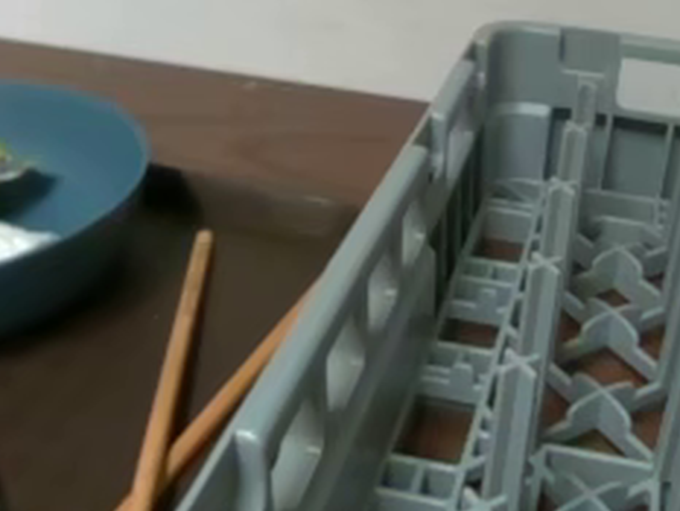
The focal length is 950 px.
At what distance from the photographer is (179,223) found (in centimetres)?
49.0

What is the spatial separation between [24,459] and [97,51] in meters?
0.417

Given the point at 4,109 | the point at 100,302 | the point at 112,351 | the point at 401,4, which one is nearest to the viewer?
the point at 112,351

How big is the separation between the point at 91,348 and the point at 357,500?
152 millimetres

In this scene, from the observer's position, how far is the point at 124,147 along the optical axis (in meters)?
0.468

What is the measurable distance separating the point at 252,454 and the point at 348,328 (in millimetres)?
72

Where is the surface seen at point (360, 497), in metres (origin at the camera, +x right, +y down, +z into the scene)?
(0.007, 0.076, 0.301)

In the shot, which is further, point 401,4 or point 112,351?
point 401,4

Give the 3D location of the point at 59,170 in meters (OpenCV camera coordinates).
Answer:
(-0.138, -0.043, 0.498)

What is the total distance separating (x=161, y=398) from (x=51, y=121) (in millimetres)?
206

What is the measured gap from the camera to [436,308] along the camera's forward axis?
391 mm

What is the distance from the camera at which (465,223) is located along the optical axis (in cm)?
44.3

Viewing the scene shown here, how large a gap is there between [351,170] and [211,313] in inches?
6.07

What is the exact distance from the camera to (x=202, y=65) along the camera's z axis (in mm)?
676

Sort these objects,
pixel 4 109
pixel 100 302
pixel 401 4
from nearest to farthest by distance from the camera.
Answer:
pixel 100 302
pixel 4 109
pixel 401 4

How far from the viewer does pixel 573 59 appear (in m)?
0.466

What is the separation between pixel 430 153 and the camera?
14.20 inches

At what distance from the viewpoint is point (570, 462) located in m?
0.324

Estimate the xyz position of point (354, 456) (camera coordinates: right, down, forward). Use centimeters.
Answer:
(0.5, 6.1, 29.0)

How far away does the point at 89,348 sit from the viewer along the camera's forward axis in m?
0.402

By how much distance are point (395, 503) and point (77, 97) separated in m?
0.290
